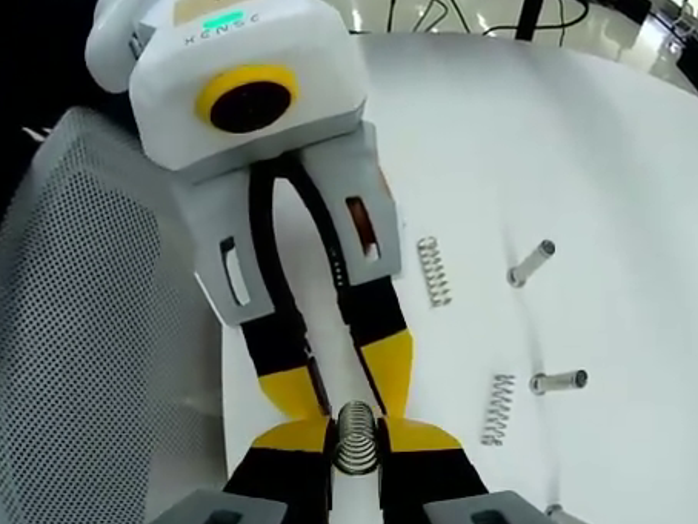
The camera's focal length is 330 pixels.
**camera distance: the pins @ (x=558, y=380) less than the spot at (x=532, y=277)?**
yes

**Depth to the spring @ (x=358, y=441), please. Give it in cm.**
The camera is 10.4 centimeters from the spring @ (x=358, y=441).

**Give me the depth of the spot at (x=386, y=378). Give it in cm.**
Roughly 12.3 centimeters from the viewpoint.

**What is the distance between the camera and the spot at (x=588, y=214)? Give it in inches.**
9.9 inches or so.

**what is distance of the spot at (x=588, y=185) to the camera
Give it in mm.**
Looks like 265 millimeters.

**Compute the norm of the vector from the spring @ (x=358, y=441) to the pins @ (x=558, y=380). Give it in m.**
roughly 0.146 meters

